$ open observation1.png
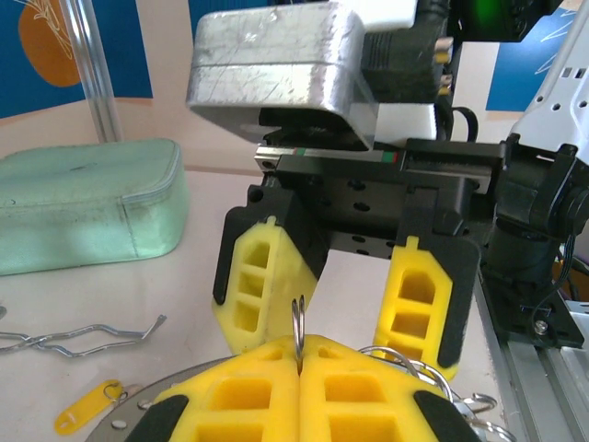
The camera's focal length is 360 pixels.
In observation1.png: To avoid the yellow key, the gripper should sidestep right.
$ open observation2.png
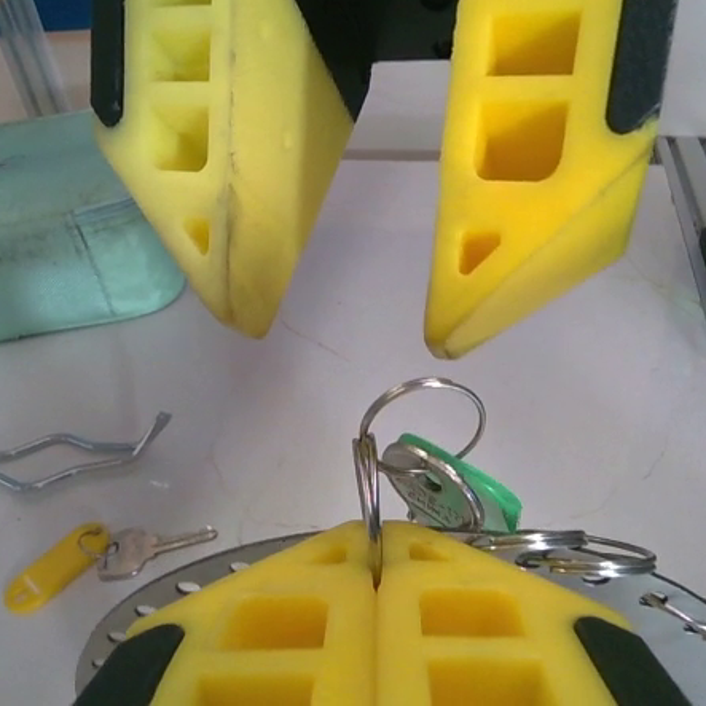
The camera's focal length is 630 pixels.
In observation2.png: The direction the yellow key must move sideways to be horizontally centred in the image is right.
